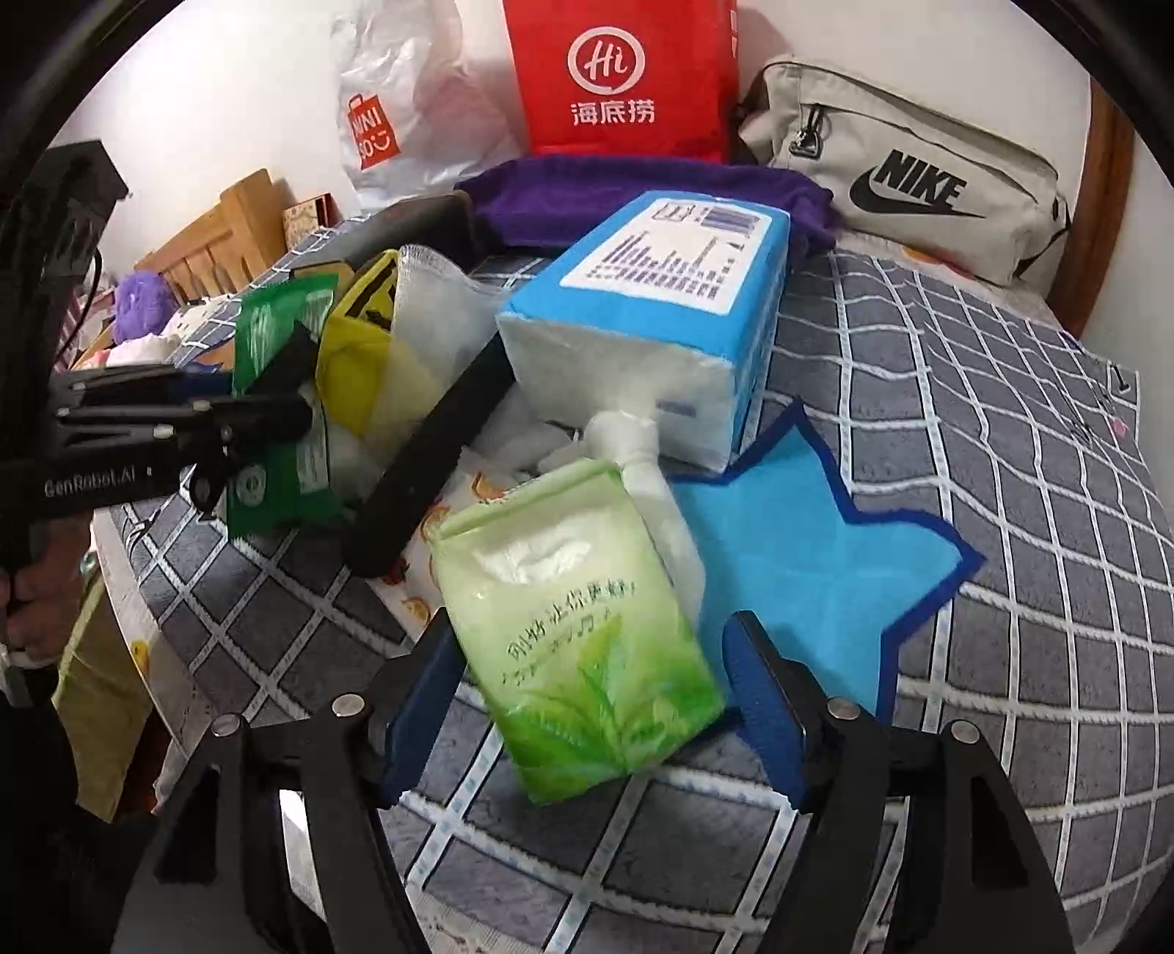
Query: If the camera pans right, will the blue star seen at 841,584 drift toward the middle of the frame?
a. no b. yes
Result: b
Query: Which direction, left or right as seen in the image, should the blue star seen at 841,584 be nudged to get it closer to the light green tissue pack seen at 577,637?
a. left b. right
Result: a
